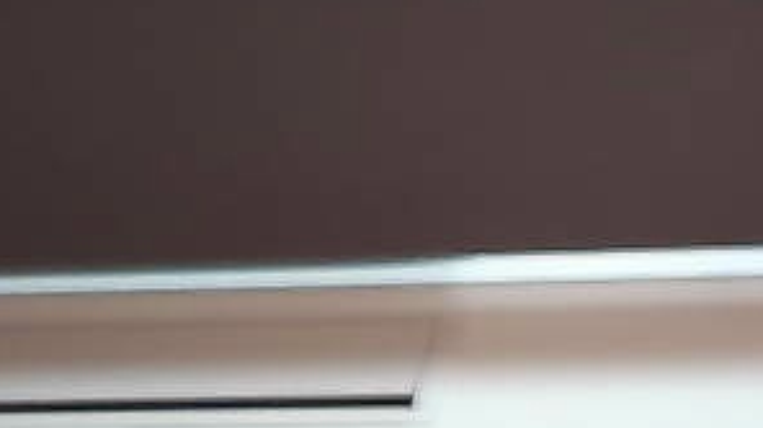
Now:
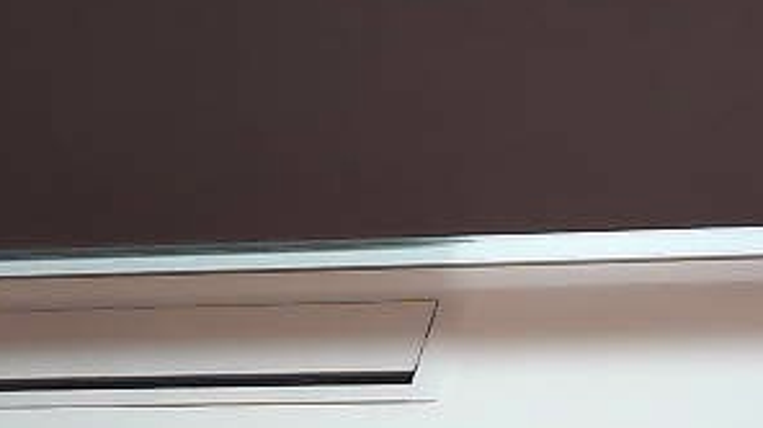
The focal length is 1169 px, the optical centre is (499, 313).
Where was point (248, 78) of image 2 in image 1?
[251, 103]
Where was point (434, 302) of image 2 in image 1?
[434, 324]
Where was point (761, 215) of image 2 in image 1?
[754, 236]
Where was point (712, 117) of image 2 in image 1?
[706, 142]
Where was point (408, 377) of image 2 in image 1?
[408, 399]
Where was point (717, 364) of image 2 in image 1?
[711, 388]
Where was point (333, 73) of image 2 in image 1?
[335, 98]
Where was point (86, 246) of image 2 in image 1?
[91, 265]
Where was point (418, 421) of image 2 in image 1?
out of view
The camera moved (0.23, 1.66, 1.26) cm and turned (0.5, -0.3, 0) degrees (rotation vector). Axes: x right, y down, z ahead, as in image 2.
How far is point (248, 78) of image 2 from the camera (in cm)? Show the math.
Same point in image 1: (251, 103)
Lens distortion: small
Corrected for the turn = (251, 103) rotated by (-0.5, 0.3, 0) degrees = (258, 114)
Parallax in y = 114 − 78 = 36 px
Pixels from centre = 114 − 313 = -199 px
Depth = (focal length × move down − pixels from centre × move ahead) / parallax = (1169 × 1.66 − (-199) × 1.26) / 36 = (1940.54 − (-250.74)) / 36 = 2191.28 / 36 = 60.9 cm
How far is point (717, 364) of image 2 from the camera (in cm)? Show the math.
Same point in image 1: (711, 388)
Lens distortion: small
Corrected for the turn = (711, 388) rotated by (-0.5, 0.3, 0) degrees = (717, 398)
Parallax in y = 398 − 364 = 34 px
Pixels from centre = 398 − 313 = 85 px
Depth = (focal length × move down − pixels from centre × move ahead) / parallax = (1169 × 1.66 − 85 × 1.26) / 34 = (1940.54 − 107.1) / 34 = 1833.44 / 34 = 53.9 cm
